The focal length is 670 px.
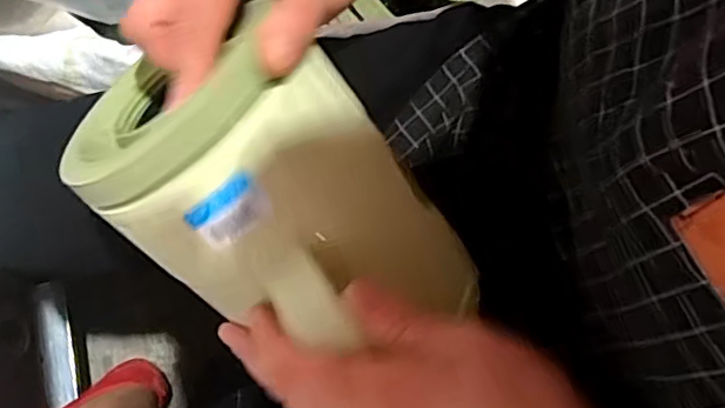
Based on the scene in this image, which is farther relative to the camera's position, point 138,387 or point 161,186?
point 138,387

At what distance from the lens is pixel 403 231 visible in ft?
1.170

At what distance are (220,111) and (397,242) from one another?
0.126 metres

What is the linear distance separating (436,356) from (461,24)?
28.1 cm

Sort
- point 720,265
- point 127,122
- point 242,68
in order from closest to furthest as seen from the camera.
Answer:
point 720,265 → point 242,68 → point 127,122

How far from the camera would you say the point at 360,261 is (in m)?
0.329

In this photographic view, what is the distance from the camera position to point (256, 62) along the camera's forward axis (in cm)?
27.1

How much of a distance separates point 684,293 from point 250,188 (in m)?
0.163

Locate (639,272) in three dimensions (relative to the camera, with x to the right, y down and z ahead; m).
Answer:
(0.102, 0.025, 0.280)

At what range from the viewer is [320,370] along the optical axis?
0.291 m

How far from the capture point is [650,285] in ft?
0.906

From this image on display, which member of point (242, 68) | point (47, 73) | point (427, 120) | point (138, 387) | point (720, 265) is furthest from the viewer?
point (138, 387)

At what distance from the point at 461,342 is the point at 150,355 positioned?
836mm

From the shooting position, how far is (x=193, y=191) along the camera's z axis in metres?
0.275

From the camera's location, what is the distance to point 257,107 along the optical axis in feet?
0.904

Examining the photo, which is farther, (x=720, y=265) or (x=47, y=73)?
(x=47, y=73)

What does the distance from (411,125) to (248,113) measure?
0.205 m

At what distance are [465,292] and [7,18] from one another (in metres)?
0.504

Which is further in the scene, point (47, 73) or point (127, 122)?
point (47, 73)

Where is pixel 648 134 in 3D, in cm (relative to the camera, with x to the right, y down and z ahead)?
(9.3, -2.4, 24.4)

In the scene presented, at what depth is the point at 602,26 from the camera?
0.295 m

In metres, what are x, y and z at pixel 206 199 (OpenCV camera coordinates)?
(-0.067, -0.002, 0.280)

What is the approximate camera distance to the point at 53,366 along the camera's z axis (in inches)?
33.20
